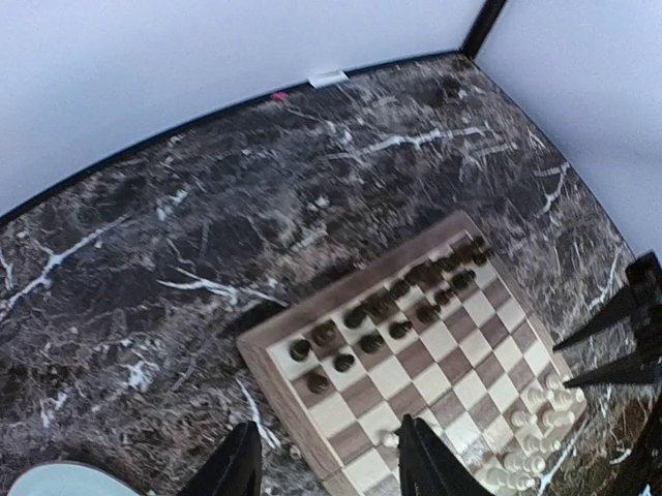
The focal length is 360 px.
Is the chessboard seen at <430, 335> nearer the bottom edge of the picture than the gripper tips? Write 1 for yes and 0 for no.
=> 0
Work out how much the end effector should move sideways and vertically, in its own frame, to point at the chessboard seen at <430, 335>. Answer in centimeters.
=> right by 10.0 cm, then down by 11.7 cm
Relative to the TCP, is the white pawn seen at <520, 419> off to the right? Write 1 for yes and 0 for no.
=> 1
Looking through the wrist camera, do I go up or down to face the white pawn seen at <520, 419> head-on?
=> down
